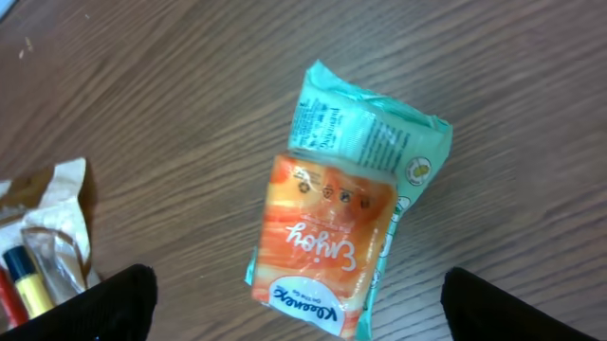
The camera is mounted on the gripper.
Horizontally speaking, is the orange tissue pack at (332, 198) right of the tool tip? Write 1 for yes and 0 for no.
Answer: 1
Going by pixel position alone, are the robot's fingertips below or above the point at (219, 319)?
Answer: above
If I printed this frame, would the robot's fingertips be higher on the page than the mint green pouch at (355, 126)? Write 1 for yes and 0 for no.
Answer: 0
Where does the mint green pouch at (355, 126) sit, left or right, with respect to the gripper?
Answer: right
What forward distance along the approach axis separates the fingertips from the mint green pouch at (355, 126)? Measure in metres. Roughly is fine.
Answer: 0.06 metres
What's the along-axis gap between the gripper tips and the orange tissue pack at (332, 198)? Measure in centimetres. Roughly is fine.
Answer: 4 centimetres
